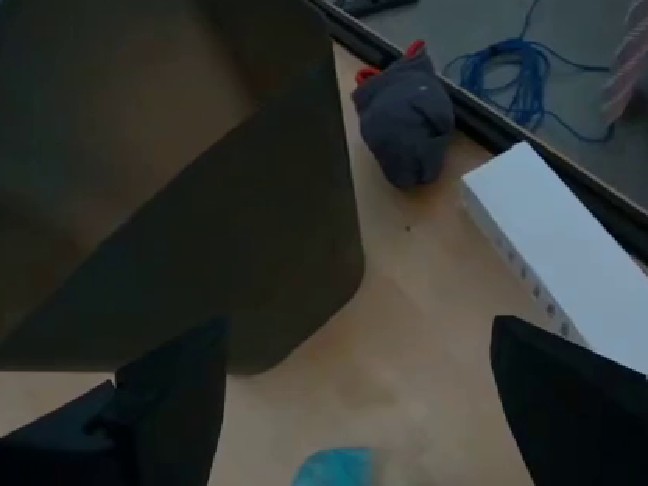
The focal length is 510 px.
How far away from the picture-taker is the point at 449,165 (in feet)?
1.342

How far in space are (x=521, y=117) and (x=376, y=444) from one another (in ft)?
3.514

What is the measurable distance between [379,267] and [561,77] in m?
1.077

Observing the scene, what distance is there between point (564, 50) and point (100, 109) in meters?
1.254

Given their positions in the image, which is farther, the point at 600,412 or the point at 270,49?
the point at 270,49

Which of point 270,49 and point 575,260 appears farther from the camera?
point 575,260

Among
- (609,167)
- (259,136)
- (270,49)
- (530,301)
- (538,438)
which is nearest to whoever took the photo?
(538,438)

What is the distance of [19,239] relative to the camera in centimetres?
28.7

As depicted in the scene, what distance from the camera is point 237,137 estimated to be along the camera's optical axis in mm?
184

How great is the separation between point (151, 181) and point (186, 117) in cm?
5.5

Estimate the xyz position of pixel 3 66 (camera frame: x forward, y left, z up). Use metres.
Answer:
(0.275, 0.179, 0.099)

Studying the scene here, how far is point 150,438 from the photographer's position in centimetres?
6.5

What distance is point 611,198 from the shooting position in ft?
1.157

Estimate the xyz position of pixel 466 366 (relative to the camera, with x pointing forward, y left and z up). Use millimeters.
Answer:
(347, -97, -85)

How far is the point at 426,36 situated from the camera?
140.0 centimetres

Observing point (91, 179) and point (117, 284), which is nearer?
point (117, 284)

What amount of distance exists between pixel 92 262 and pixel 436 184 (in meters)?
0.291

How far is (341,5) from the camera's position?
152.0 cm

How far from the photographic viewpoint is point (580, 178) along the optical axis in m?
0.363

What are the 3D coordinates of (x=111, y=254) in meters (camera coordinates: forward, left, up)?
(0.184, 0.079, -0.004)

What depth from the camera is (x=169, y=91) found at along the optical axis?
33.4cm

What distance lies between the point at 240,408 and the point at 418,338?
5.63 inches

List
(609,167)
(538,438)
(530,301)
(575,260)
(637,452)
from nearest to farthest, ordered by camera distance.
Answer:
(637,452)
(538,438)
(575,260)
(530,301)
(609,167)
